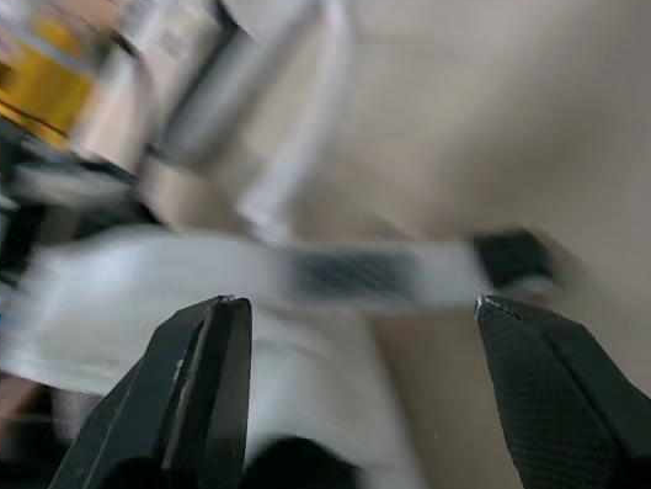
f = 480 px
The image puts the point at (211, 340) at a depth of 73 mm.
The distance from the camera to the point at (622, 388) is 66 mm.
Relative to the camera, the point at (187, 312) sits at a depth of 82 mm.
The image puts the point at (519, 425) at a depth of 83 mm.
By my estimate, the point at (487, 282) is 133 mm from the camera.
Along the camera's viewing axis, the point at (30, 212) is 194 mm out.
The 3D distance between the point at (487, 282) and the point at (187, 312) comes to 86 mm.
